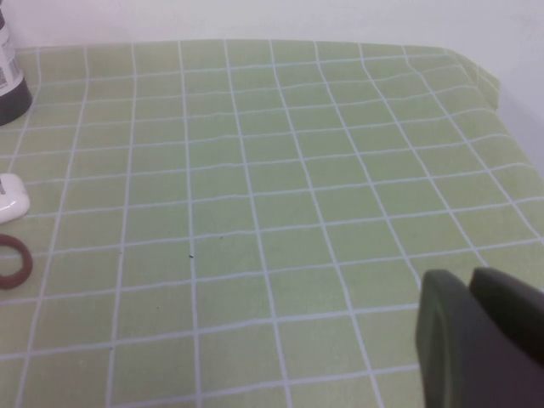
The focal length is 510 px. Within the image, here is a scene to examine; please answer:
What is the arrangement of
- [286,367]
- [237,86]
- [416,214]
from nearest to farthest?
[286,367], [416,214], [237,86]

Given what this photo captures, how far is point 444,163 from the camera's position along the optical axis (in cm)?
49.7

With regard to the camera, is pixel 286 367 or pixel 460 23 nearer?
pixel 286 367

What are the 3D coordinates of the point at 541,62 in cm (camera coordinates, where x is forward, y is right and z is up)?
(66.5, 35.6, 19.0)

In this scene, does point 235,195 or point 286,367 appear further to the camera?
point 235,195

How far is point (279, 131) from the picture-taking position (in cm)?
52.5

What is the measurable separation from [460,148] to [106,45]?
16.04 inches

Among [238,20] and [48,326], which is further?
[238,20]

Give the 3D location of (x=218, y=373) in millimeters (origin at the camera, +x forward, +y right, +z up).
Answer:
(318, -28, -102)

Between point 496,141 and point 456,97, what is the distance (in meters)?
0.083

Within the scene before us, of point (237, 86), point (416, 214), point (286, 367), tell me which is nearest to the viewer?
point (286, 367)

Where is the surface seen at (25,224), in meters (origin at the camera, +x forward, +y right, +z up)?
(0.408, -0.189, -0.012)

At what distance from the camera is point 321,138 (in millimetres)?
519

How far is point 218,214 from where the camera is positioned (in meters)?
0.431

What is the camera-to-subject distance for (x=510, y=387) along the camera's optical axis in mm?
69

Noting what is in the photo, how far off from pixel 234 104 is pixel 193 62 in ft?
0.273

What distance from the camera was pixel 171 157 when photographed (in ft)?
1.603

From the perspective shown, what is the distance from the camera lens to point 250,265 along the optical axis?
38.9cm

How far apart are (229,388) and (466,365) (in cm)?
25.4

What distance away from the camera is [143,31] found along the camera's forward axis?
0.597 meters

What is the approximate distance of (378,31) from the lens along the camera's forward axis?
0.621 m

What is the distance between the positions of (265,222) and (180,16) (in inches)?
11.86
